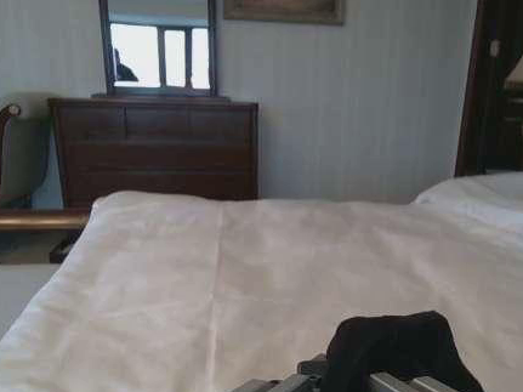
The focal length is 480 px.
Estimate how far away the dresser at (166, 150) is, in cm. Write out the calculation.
Physical size ~ 113.6 cm
Edges: (57, 153), (256, 148)
Size in the image = sqrt((256 - 57)**2 + (153 - 148)**2) = 199 px
Depth = focal length * physical size / size in the image = 480 * 113.6 / 199 = 274.0 cm
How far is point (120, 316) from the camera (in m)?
0.70
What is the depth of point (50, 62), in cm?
294.7
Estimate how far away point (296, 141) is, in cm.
339.3
